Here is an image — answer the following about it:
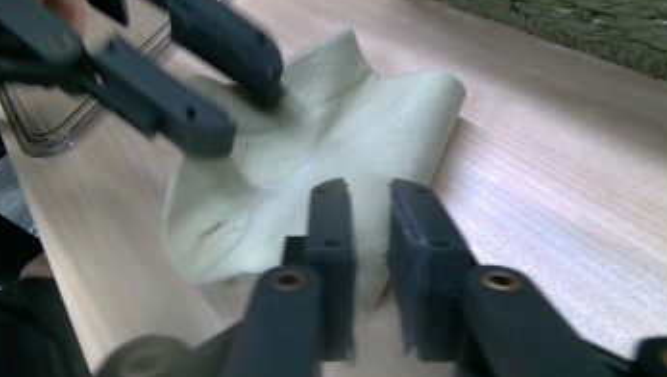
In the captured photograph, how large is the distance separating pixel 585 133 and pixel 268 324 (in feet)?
0.38

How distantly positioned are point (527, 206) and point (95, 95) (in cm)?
12.6

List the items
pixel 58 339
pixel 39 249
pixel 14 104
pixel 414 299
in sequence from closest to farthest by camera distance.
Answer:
1. pixel 414 299
2. pixel 58 339
3. pixel 14 104
4. pixel 39 249

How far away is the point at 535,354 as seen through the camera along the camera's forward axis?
52 mm

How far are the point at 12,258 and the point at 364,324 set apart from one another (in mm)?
484

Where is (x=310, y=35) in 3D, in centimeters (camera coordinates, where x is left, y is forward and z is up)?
(1.1, 19.4, 7.1)

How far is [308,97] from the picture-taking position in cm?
13.5

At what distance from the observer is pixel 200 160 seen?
12.0cm

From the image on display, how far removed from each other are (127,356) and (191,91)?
7.3 centimetres

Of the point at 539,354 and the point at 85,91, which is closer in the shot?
the point at 539,354

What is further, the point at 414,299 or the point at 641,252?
the point at 641,252

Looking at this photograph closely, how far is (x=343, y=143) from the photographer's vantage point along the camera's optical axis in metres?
0.13

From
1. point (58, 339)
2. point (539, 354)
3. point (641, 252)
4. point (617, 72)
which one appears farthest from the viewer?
point (58, 339)

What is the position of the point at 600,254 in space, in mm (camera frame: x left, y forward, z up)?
(-71, 111, -18)

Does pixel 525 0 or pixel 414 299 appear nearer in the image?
pixel 414 299

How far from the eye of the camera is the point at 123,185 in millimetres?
195

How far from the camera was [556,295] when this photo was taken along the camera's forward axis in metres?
0.11

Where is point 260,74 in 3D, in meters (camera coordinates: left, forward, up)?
(0.022, 0.123, 0.034)

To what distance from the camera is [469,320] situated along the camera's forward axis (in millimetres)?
66

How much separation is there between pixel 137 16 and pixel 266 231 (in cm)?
21.7

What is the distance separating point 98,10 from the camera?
0.519 feet

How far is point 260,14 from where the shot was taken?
0.22 m

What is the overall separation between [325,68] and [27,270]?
0.32 m
